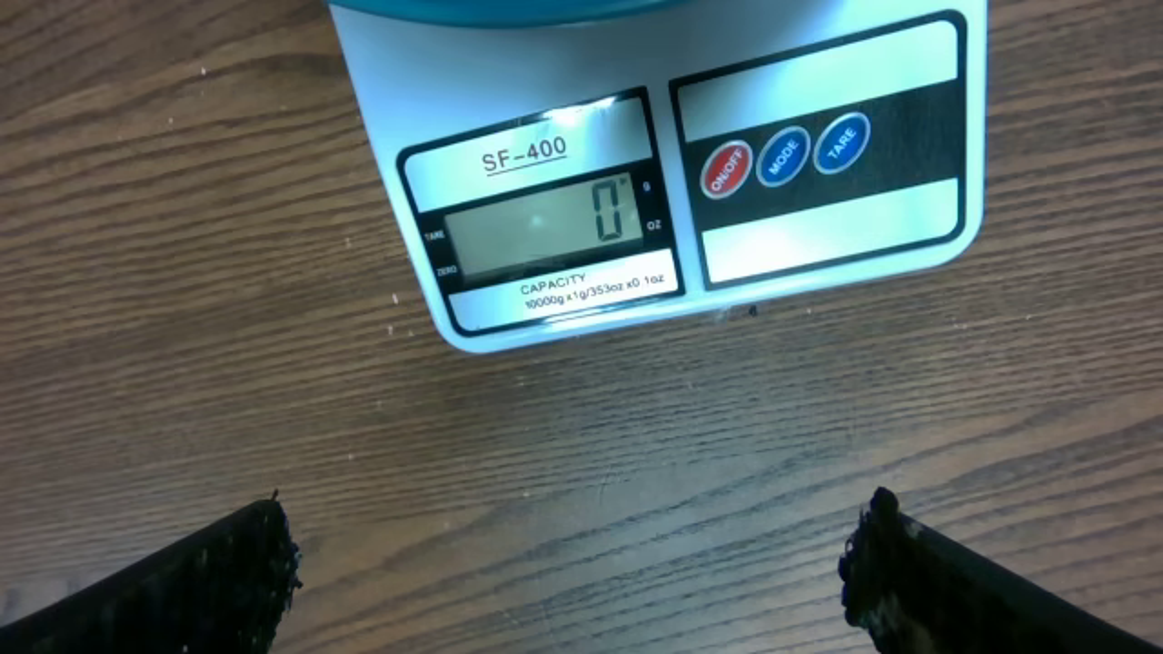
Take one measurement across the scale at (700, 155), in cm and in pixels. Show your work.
Actual size: about 15.4 cm
Opposite edges: (385, 179), (982, 170)
Apparent size = sqrt((982 - 385)^2 + (179 - 170)^2) = 597 px
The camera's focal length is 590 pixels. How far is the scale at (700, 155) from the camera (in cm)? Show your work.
Distance = focal length * actual size / apparent size = 590 * 15.4 / 597 = 15.2 cm
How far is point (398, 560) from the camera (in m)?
0.219
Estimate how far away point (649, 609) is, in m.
0.214
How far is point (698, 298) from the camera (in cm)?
16.6
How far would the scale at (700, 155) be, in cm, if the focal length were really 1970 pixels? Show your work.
Distance = focal length * actual size / apparent size = 1970 * 15.4 / 597 = 50.8 cm
